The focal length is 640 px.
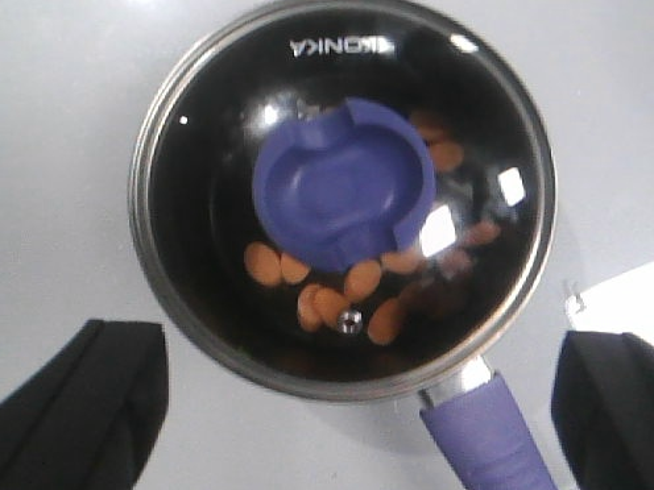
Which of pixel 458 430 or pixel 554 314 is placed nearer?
pixel 458 430

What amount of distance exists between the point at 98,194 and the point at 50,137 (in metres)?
0.04

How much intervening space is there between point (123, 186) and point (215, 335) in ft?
0.43

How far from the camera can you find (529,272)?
0.26 metres

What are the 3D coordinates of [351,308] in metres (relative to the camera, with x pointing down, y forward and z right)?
(0.033, 0.338, 0.013)

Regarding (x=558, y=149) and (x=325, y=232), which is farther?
(x=558, y=149)

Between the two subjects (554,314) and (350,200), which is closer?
(350,200)

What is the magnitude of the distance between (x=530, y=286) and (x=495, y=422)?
5.7cm

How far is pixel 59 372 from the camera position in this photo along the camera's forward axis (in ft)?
0.30

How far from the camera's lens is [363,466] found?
13.85 inches

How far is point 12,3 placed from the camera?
362 mm

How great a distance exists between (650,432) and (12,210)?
35.4 cm

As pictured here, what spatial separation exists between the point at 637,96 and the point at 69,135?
1.014 ft

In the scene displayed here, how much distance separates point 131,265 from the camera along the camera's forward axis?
14.13 inches

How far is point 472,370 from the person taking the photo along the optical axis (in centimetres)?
27.1

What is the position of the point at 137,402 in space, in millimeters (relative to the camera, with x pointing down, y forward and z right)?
(22, 94, -26)

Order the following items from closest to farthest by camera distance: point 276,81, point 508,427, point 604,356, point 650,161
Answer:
point 604,356 → point 508,427 → point 276,81 → point 650,161

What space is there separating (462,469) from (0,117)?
299mm

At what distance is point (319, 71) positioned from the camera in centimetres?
28.2

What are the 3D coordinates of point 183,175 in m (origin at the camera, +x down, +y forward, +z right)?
(-0.031, 0.296, -0.065)

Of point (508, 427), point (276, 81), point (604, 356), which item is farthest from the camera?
point (276, 81)

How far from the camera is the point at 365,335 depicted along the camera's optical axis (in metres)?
0.34

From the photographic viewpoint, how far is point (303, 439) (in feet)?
1.16
